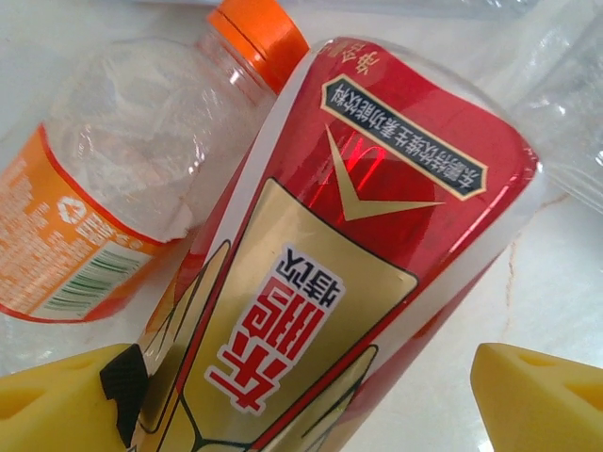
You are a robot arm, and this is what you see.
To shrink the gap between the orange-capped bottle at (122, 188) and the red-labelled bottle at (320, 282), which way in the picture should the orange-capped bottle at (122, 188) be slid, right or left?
right

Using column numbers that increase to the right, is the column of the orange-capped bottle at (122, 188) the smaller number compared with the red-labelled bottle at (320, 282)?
yes

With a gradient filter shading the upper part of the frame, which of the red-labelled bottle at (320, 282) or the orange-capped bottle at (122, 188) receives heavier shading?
the orange-capped bottle

